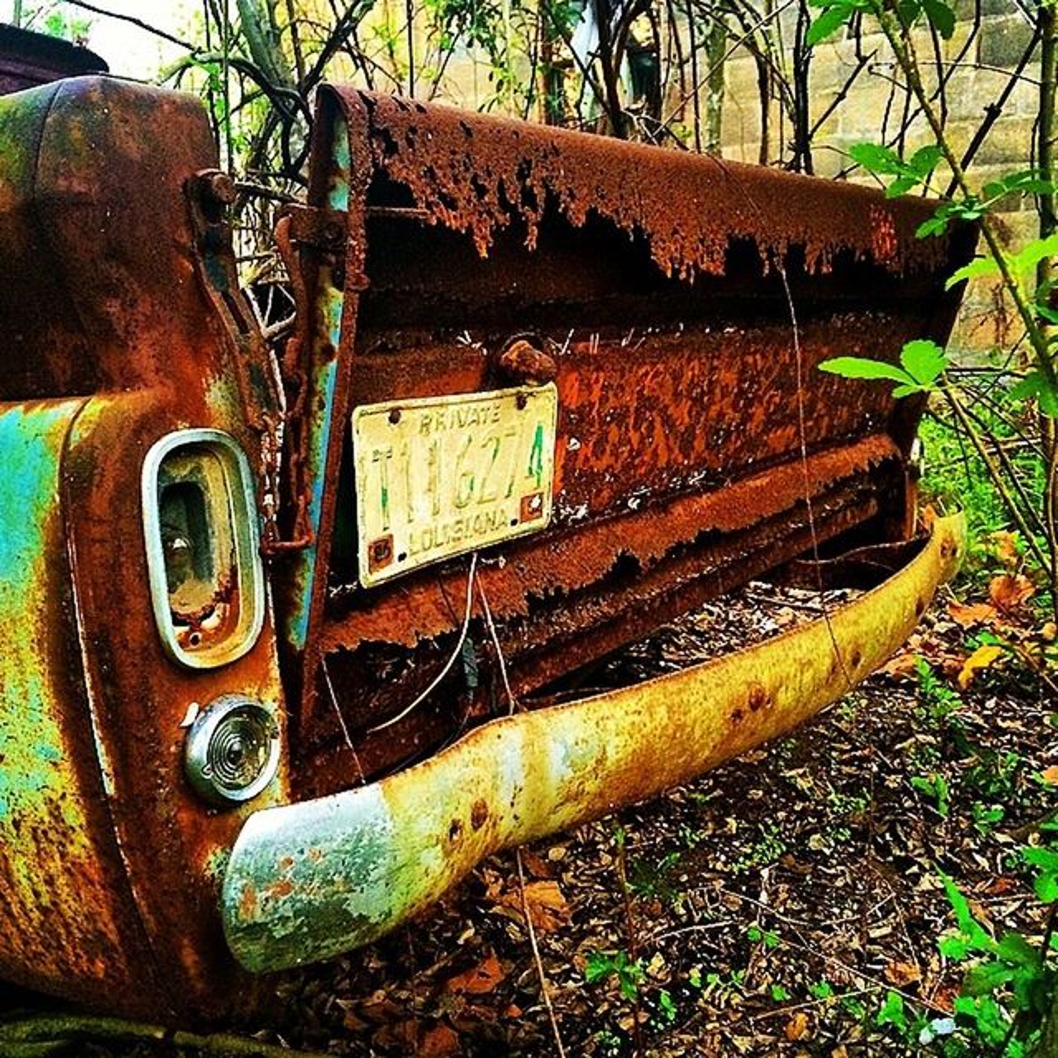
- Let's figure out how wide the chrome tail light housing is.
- 0.09 m
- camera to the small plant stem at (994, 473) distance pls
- 1.62 m
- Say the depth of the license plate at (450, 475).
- 1.45 m
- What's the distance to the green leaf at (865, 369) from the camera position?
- 1.38 m
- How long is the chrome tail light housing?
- 0.19 m
